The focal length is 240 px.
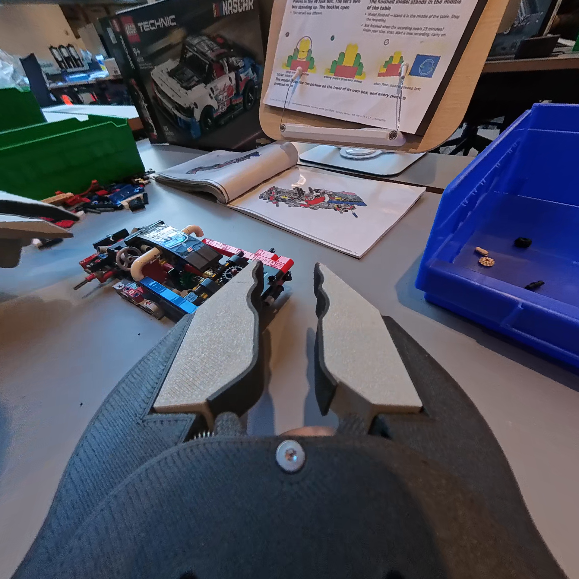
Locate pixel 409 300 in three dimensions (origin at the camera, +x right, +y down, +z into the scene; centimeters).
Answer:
(11.2, 1.0, 22.7)

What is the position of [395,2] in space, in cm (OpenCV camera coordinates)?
(14.3, -38.5, 32.6)

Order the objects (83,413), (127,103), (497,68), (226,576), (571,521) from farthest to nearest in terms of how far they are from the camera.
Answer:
(127,103), (497,68), (83,413), (571,521), (226,576)

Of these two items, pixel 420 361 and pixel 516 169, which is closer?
pixel 420 361

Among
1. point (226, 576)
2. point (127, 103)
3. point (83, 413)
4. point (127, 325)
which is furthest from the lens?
point (127, 103)

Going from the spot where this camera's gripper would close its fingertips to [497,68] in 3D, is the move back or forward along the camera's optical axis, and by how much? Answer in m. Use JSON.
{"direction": "forward", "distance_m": 0.883}

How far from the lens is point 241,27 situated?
0.447 m

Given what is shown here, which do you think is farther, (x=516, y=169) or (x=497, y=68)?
(x=497, y=68)

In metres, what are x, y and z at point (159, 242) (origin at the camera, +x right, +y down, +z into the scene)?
(-0.111, -0.041, 0.207)

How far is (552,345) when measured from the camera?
15.4 cm

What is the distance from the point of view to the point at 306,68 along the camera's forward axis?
1.321ft

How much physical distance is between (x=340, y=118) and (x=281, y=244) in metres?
0.242

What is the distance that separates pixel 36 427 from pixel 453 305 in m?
0.334

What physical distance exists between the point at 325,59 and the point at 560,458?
530mm

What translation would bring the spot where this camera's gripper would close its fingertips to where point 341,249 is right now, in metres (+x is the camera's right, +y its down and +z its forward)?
(0.062, -0.034, 0.135)

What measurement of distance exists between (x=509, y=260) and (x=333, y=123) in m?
0.321

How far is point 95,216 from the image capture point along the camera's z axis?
421 millimetres

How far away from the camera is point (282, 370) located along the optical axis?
190 mm

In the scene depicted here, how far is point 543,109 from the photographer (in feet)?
0.930

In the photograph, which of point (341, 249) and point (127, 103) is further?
point (127, 103)

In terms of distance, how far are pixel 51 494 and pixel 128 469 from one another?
170 millimetres

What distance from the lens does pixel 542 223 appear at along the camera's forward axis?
0.285 m

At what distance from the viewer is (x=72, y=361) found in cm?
21.4

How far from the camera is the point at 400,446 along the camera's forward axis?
0.169ft

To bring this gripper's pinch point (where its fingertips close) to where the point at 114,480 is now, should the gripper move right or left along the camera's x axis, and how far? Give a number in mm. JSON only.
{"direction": "left", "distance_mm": 35}

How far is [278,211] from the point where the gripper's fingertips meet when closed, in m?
0.234

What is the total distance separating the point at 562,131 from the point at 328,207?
0.277 meters
